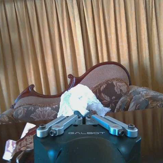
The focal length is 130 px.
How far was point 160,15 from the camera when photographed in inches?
90.13

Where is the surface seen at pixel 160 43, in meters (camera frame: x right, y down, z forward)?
(1.358, -0.665, 2.335)

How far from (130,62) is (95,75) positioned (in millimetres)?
928

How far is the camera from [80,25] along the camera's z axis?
7.365 feet

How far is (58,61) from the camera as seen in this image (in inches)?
91.19

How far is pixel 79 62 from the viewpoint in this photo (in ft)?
7.57

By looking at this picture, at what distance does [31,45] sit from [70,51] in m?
0.70

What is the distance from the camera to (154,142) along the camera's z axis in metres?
0.40

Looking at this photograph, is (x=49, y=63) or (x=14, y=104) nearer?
(x=14, y=104)

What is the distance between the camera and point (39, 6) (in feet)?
7.29

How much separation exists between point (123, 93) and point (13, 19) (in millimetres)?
2162

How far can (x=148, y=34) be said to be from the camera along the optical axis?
2.32m

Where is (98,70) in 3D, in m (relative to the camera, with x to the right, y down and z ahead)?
(0.230, -0.148, 1.800)

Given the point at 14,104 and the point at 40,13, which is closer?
the point at 14,104

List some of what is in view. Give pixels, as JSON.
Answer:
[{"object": "paper ball", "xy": [79, 99]}]

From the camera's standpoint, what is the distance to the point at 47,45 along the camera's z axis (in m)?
2.29

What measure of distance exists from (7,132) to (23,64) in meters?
1.98

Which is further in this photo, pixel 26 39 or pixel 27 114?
pixel 26 39
